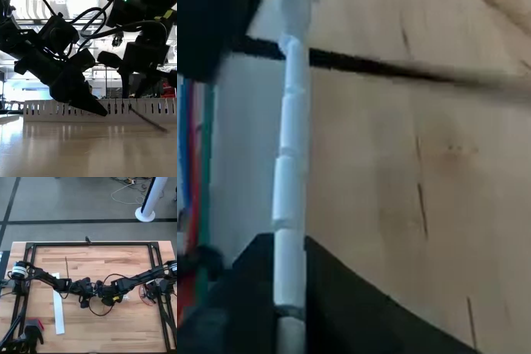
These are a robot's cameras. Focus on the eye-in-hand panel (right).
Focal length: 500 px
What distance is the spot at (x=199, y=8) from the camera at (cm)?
9.7cm
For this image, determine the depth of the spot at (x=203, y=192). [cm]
12.5cm
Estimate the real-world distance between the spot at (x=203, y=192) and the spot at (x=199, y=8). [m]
0.048m
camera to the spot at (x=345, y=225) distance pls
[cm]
13.4cm
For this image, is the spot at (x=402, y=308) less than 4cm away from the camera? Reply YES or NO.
NO
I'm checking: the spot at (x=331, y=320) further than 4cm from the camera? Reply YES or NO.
YES
